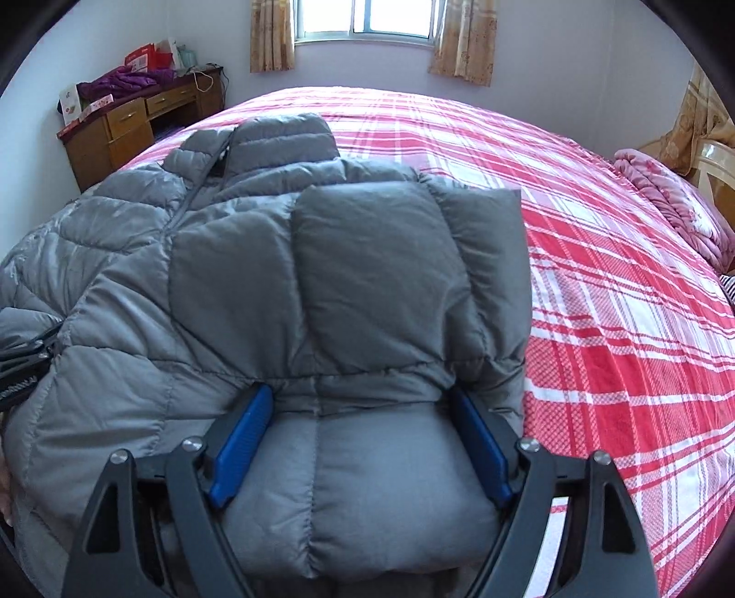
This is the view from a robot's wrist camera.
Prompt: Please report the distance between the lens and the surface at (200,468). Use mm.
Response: Approximately 63 millimetres

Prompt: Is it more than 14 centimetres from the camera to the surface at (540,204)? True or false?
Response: True

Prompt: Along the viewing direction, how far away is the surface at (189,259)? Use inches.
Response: Approximately 4.3 inches

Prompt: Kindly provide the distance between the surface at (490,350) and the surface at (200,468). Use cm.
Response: Approximately 10.6 centimetres

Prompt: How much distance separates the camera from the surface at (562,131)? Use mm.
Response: Approximately 1237 millimetres

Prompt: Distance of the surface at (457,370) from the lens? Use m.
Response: Approximately 0.104 metres

